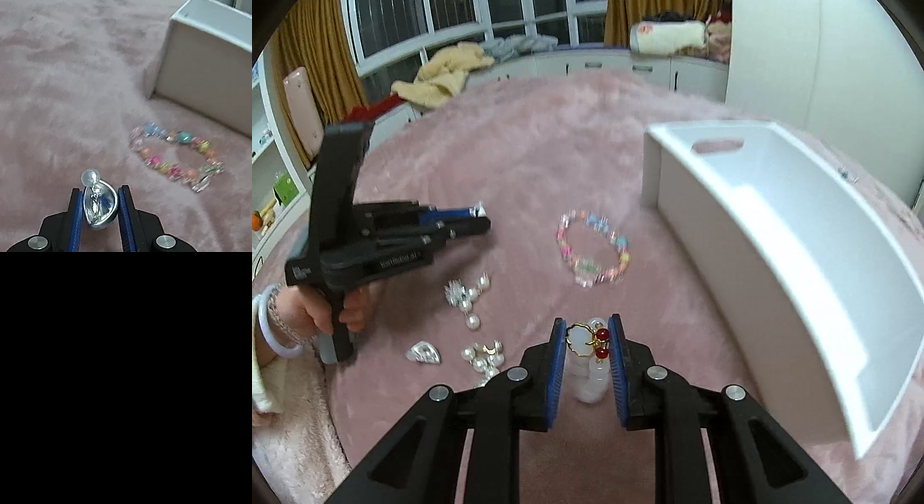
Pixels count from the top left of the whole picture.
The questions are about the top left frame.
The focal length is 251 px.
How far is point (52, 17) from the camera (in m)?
0.35
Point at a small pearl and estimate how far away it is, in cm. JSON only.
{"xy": [98, 205], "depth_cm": 11.6}
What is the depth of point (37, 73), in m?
0.24
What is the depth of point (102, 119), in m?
0.21
